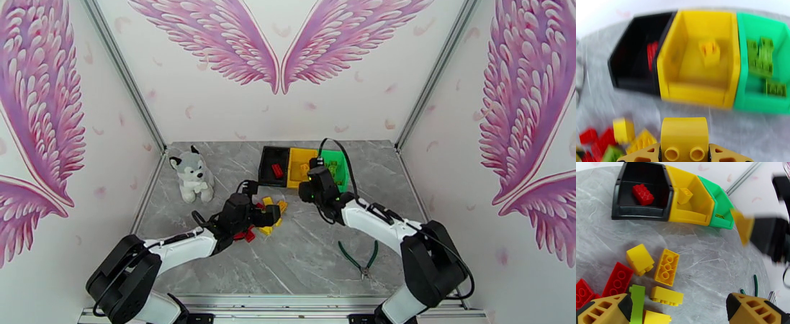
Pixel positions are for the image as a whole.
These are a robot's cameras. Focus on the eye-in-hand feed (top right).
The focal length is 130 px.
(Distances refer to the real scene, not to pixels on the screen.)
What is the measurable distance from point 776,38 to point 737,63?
15.9 cm

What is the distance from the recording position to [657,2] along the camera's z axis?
1.176 ft

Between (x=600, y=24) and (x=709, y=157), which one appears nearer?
(x=709, y=157)

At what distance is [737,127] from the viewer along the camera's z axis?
0.663 ft

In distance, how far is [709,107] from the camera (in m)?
0.229

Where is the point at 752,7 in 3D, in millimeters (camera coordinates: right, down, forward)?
(218, -235, 317)

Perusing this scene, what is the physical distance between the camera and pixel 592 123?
0.268 meters

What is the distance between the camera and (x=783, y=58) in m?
0.205

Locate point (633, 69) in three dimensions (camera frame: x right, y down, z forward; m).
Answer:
(-0.121, -0.030, 0.302)

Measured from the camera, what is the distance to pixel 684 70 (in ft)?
0.883

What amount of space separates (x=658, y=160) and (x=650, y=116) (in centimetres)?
19.1

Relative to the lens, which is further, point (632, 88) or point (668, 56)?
point (632, 88)

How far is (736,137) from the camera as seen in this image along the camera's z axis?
195 millimetres

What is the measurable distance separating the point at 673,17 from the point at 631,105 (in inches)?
8.07

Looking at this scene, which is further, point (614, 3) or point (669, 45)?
point (614, 3)

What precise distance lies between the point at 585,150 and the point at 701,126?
360 mm

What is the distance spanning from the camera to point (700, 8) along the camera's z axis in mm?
361
